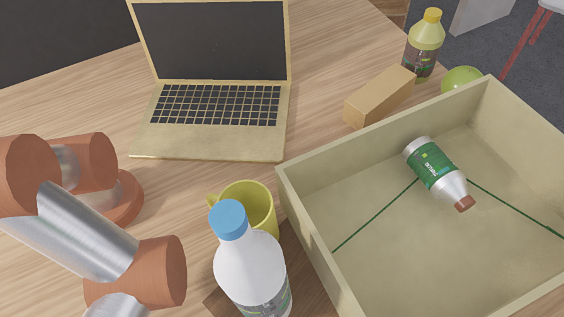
Measured from the camera, the closer of the bottle @ <438, 173> and the block @ <378, 97> is the bottle.
Between the spot at pixel <517, 238> and the laptop @ <214, 80>, the lens is nearest to the spot at pixel <517, 238>.
Going straight from the spot at pixel <228, 59> to the block @ <378, 97> covers 31.6 centimetres.
